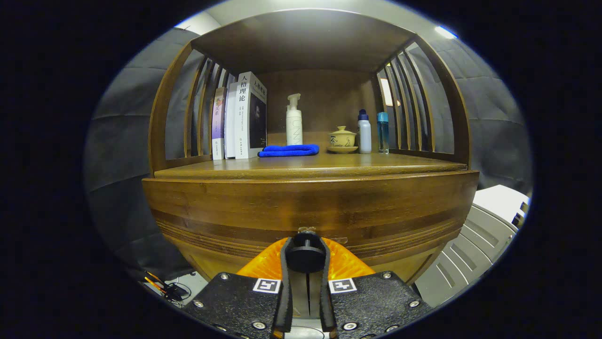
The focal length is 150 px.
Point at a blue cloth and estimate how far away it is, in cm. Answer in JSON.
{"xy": [295, 149], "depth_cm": 35.9}
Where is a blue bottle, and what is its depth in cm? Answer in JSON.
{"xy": [383, 117], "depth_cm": 38.1}
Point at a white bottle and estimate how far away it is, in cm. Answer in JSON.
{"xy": [293, 113], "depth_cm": 38.3}
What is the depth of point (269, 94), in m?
0.47
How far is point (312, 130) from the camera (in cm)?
49.8
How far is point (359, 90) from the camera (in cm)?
45.4
